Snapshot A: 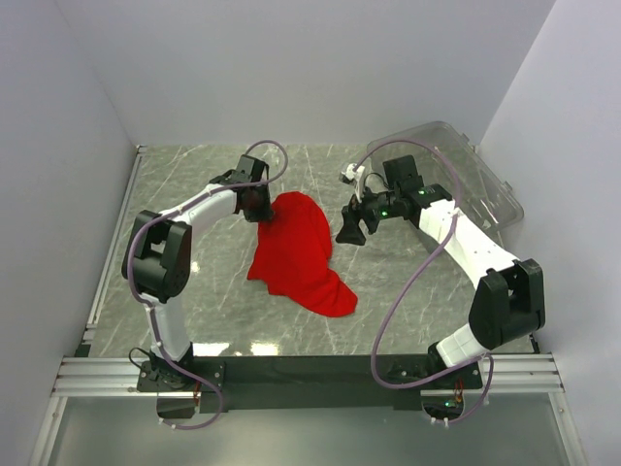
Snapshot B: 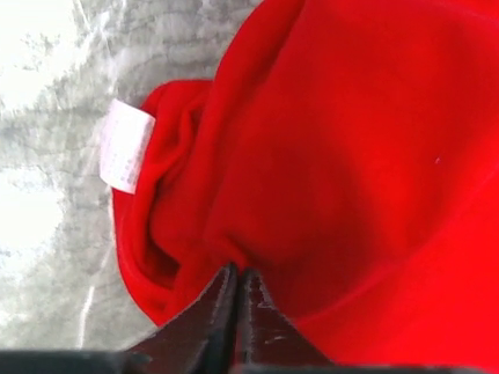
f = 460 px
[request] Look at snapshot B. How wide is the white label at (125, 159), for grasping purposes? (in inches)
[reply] 0.6 in.
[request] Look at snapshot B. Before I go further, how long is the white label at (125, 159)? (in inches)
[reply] 1.2 in.
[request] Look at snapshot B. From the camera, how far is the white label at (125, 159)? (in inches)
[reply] 6.4 in.
